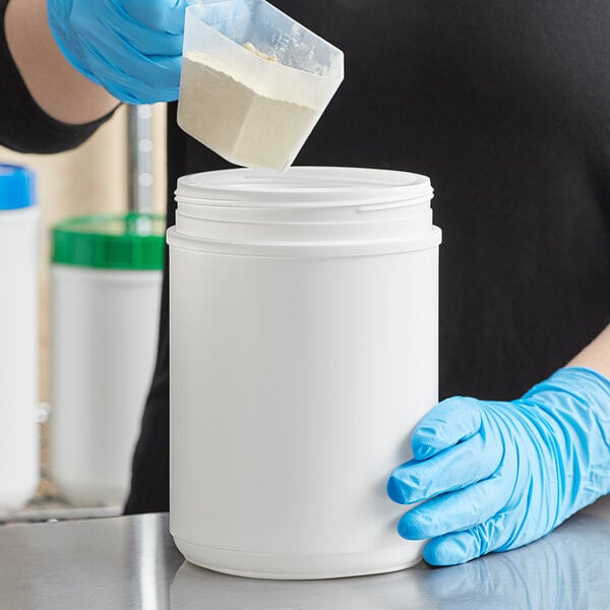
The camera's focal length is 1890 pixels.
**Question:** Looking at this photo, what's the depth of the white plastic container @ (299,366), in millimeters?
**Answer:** It's 808 mm away.

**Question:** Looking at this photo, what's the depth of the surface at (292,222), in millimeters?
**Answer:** It's 801 mm away.

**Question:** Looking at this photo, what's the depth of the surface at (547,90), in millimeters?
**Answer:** It's 1065 mm away.

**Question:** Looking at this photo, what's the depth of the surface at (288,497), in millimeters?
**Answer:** It's 818 mm away.

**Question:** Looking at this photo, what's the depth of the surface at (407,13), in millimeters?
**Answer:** It's 1075 mm away.

